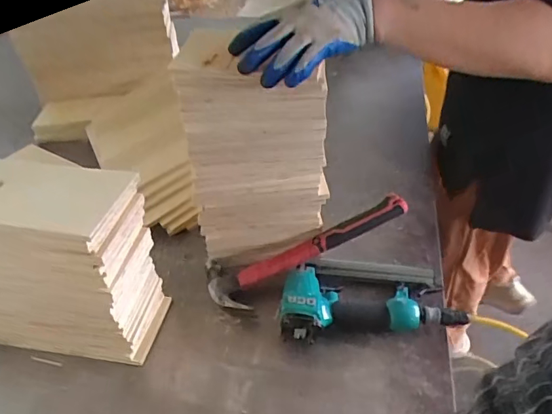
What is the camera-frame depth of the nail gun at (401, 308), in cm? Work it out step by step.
Edge pixels: (284, 282), (469, 322)
Actual size across the line of sight ≈ 28.0 cm
Size in pixels = √((469 − 284)² + (322 − 282)²) = 189 px
Focal length ≈ 480 px
Distance = focal length × actual size ÷ size in pixels = 480 × 28.0 ÷ 189 = 71.1 cm
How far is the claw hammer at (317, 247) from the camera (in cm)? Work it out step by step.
Edge pixels: (215, 302), (407, 210)
Actual size across the line of sight ≈ 33.4 cm
Size in pixels = √((407 − 215)² + (302 − 210)²) = 213 px
Distance = focal length × actual size ÷ size in pixels = 480 × 33.4 ÷ 213 = 75.3 cm
